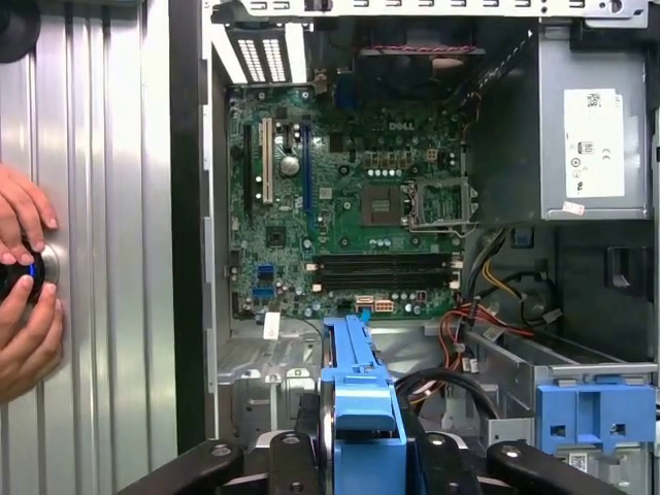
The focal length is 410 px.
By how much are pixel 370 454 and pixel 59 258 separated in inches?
17.68

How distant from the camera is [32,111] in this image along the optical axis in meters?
0.436

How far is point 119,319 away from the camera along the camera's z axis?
44.5cm

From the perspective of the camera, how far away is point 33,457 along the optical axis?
44.2 cm

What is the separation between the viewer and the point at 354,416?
12.0 centimetres

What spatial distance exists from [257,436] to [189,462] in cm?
38.0

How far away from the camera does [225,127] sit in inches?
16.46

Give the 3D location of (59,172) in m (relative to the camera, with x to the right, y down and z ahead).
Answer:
(-0.294, -0.087, 0.439)

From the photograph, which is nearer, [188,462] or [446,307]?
[188,462]

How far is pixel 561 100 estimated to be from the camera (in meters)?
0.291

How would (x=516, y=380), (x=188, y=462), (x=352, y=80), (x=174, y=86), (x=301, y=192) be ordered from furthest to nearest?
(x=301, y=192)
(x=352, y=80)
(x=516, y=380)
(x=174, y=86)
(x=188, y=462)

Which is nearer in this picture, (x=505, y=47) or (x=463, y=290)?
(x=505, y=47)

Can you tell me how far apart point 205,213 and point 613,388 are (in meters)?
0.309

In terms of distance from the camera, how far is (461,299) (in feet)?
1.382

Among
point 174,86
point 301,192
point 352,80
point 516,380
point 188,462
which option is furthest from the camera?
point 301,192

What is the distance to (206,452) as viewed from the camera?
0.102 metres

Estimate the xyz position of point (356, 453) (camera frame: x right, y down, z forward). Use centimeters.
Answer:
(0.8, 5.9, 11.8)

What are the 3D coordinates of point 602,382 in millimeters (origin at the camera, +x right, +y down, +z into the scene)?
(196, 93, 290)

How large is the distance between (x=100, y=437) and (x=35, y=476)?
0.265 feet

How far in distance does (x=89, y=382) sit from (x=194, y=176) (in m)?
0.312

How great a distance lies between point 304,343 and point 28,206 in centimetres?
31.9

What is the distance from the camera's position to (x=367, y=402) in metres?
0.125

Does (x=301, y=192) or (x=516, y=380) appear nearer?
(x=516, y=380)
